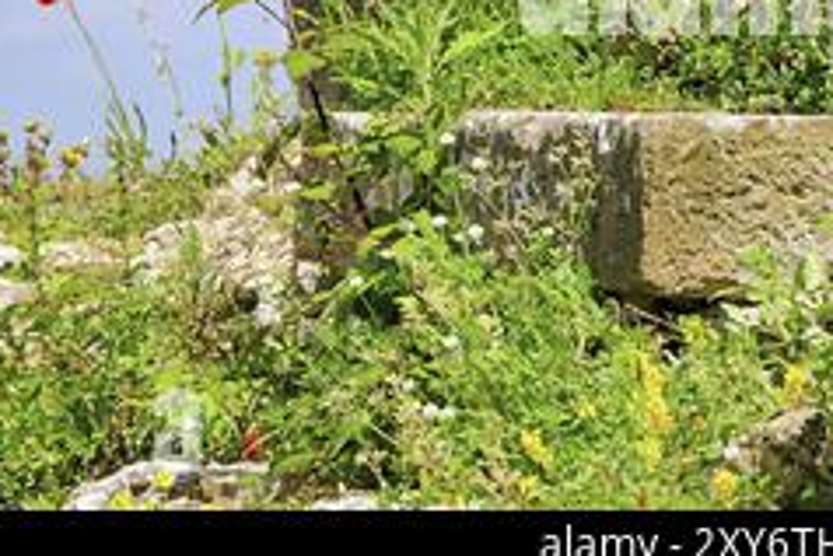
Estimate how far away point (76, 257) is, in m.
6.754
